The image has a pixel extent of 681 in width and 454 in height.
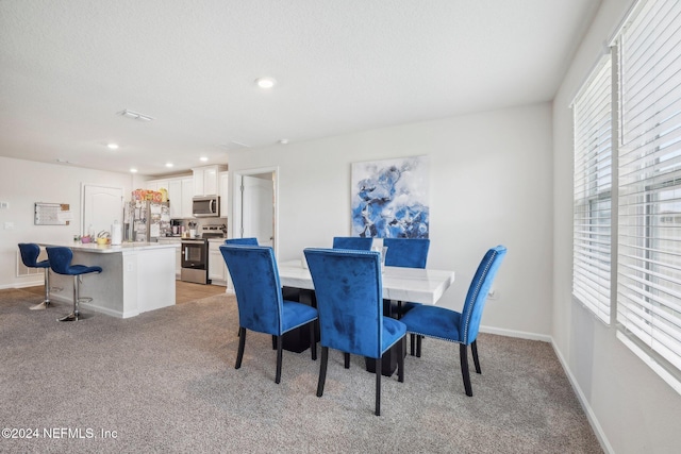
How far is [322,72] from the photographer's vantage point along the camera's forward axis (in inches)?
96.3

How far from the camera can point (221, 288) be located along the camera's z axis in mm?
5562

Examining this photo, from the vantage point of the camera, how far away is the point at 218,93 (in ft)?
9.17

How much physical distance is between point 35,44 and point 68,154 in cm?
396

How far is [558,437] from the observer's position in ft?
5.35

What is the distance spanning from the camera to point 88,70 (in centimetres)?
237

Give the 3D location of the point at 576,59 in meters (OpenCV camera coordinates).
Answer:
(1.68, -1.20, 2.20)

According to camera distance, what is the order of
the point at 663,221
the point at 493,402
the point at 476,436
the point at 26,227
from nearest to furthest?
the point at 663,221 < the point at 476,436 < the point at 493,402 < the point at 26,227

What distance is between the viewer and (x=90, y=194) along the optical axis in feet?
21.4

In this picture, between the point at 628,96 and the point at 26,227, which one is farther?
the point at 26,227

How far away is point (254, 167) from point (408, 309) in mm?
3358

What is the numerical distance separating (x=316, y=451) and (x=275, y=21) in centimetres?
237

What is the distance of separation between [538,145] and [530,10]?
1586 mm

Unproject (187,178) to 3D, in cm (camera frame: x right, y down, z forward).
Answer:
(-321, -103, 647)

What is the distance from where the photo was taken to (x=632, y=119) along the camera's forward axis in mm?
1377

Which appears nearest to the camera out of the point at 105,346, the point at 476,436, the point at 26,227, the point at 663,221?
the point at 663,221

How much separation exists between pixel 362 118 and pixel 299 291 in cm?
203

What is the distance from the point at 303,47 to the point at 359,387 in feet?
7.74

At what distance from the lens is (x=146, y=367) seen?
2.41 metres

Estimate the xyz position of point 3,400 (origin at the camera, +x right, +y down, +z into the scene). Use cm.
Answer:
(-213, 110, 195)

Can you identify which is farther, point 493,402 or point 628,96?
point 493,402

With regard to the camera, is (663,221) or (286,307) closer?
(663,221)

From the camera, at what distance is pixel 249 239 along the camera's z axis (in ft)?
10.7
